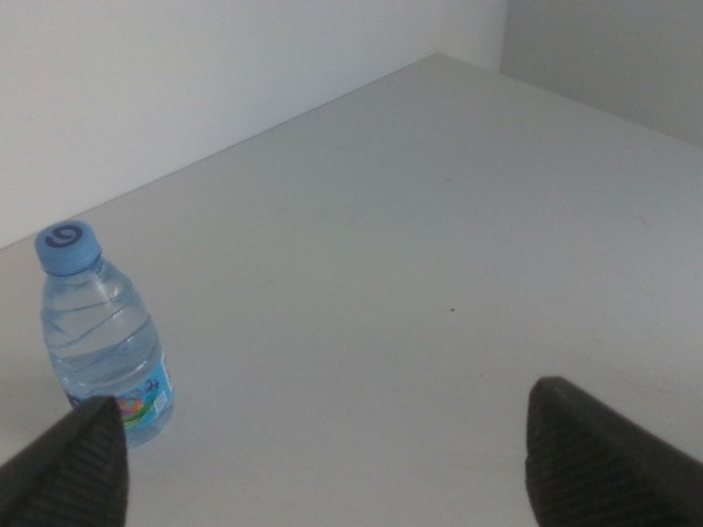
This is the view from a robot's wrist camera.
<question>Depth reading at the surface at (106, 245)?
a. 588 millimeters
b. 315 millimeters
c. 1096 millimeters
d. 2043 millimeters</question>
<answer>a</answer>
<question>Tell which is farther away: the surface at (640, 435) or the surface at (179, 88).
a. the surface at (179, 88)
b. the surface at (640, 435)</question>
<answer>a</answer>
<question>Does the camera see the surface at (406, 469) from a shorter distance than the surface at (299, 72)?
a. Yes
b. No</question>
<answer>a</answer>
